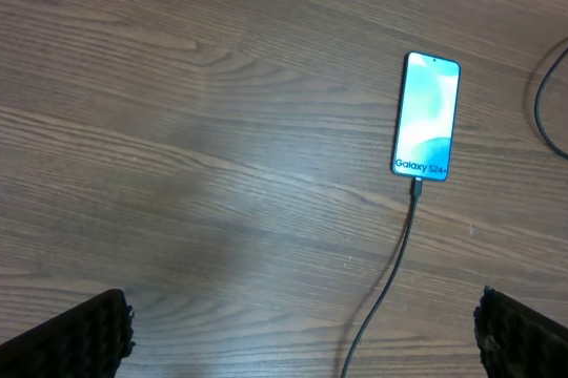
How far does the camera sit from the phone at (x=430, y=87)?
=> 43.1 cm
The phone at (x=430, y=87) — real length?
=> 15.6 cm
